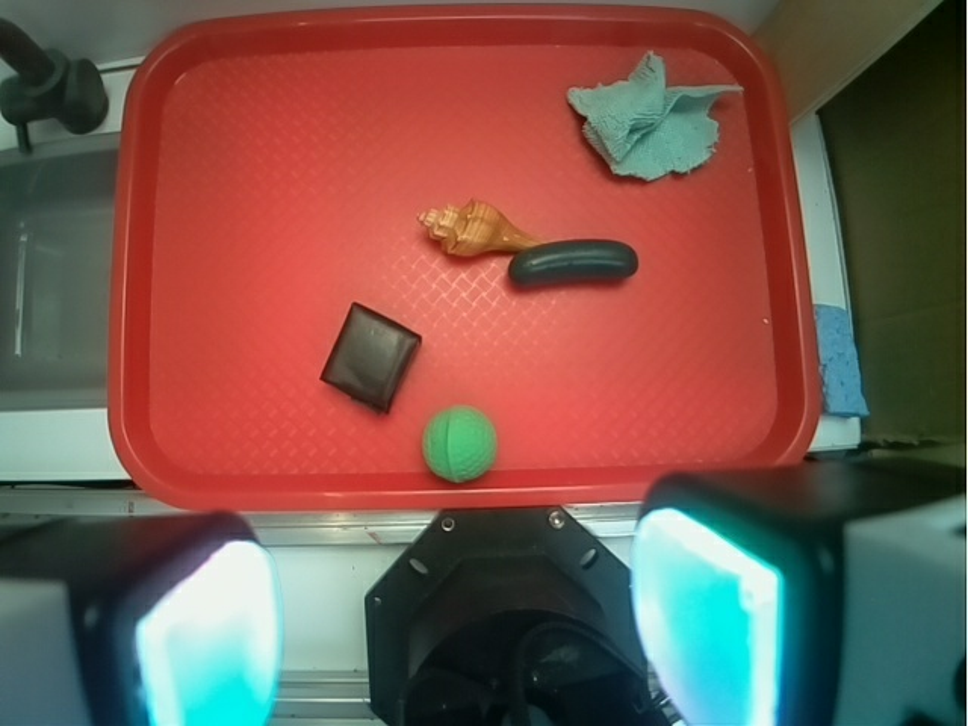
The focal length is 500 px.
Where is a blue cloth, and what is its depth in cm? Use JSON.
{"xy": [651, 123], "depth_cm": 28.6}
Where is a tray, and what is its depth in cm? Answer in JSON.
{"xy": [274, 182], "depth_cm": 30.3}
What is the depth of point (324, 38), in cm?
30.5
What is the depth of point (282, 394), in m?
0.294
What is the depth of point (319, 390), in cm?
29.4
